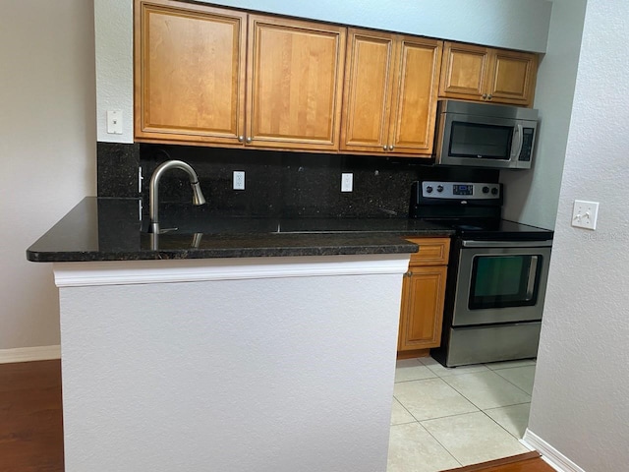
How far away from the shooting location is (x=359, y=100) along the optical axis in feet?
9.12

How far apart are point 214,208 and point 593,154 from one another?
2.07 metres

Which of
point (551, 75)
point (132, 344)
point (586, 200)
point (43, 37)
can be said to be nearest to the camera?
point (132, 344)

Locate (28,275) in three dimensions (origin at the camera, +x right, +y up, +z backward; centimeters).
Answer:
(-170, -24, -268)

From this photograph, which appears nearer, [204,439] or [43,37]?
[204,439]

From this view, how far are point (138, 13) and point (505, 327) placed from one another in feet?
9.39

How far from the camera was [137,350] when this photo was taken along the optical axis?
4.22 feet

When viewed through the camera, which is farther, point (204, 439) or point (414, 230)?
point (414, 230)

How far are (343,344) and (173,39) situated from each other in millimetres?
1861

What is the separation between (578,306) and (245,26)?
2168mm

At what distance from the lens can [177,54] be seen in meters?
2.40

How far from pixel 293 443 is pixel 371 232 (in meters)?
1.28

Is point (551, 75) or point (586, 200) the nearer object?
point (586, 200)

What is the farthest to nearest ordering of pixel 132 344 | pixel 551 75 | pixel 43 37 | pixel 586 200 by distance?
pixel 551 75
pixel 43 37
pixel 586 200
pixel 132 344

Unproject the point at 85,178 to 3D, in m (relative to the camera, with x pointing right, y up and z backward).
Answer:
(-1.35, 0.34, -2.65)

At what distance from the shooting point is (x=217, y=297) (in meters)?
1.34

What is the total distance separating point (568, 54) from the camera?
2914mm

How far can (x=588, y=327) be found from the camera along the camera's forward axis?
186cm

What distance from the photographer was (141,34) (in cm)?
233

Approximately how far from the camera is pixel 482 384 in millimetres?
2715

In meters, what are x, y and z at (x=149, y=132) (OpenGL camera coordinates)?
(-0.89, 0.56, -2.43)

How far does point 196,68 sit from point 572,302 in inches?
85.9

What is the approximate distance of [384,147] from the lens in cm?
289
